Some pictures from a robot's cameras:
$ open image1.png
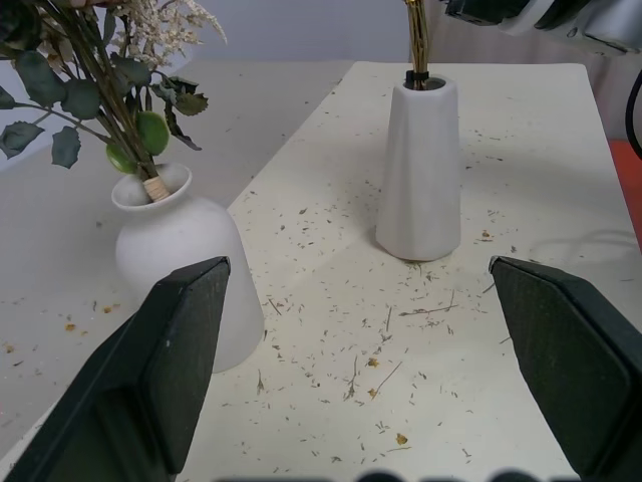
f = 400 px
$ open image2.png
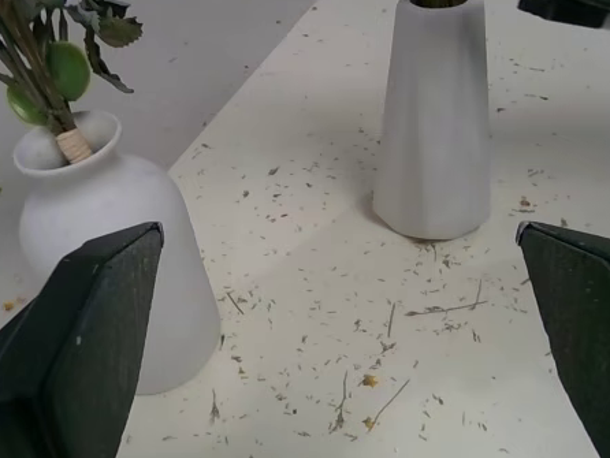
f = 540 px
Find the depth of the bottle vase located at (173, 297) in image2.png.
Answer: 25.2 centimetres
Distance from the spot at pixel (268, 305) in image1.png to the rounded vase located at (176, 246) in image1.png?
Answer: 12.2 centimetres
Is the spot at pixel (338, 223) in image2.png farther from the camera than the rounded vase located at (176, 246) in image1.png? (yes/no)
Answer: Yes
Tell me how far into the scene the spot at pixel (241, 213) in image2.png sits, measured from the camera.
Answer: 38.4 centimetres
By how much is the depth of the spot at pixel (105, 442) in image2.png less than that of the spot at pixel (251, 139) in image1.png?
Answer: 48.4 centimetres
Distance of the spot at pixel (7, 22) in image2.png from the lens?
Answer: 19.9 centimetres
